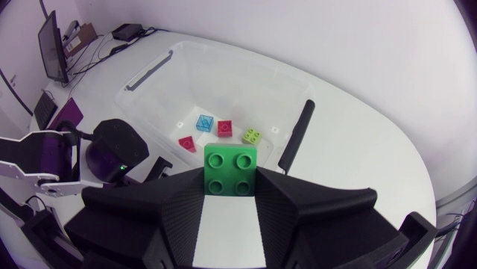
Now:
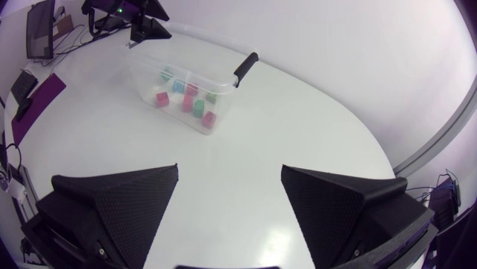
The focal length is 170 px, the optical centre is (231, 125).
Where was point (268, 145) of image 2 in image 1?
hidden
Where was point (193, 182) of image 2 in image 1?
[224, 251]
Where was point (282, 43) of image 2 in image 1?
[332, 51]
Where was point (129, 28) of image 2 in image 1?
[149, 37]
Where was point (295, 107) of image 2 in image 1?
[349, 141]
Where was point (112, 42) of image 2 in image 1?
[130, 57]
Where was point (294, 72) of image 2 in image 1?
[346, 86]
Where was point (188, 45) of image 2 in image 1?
[212, 73]
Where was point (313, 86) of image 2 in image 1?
[367, 103]
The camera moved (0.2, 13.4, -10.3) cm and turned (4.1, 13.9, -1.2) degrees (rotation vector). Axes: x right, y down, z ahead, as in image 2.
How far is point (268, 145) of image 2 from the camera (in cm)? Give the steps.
In image 1: hidden, so can't triangulate
Estimated depth: about 41.9 cm
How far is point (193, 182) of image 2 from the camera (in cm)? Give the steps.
In image 1: (224, 251)
Lens distortion: too large to triangulate
Estimated depth: about 32.8 cm
